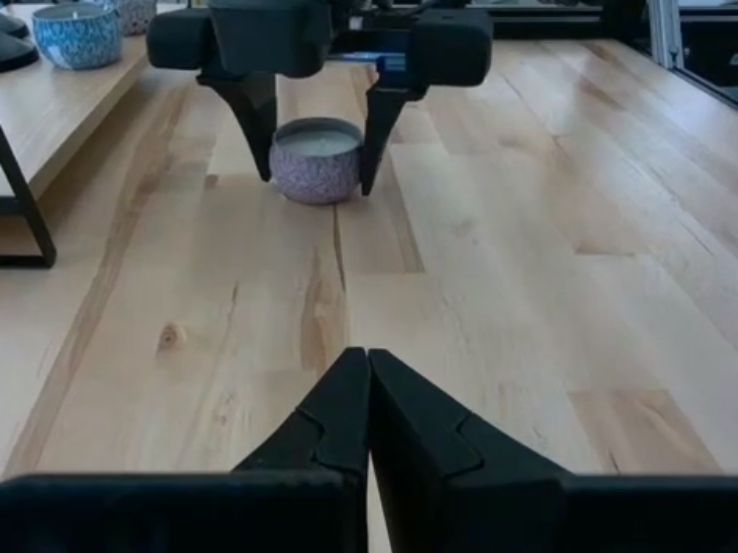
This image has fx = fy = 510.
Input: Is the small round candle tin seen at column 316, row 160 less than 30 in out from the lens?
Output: yep
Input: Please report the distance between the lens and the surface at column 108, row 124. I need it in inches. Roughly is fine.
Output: 16
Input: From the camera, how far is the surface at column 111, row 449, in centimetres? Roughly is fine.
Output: 18
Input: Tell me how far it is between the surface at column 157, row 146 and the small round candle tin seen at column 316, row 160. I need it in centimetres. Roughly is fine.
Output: 15
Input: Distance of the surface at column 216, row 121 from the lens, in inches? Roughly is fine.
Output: 16
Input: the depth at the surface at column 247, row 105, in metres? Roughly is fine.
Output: 0.29
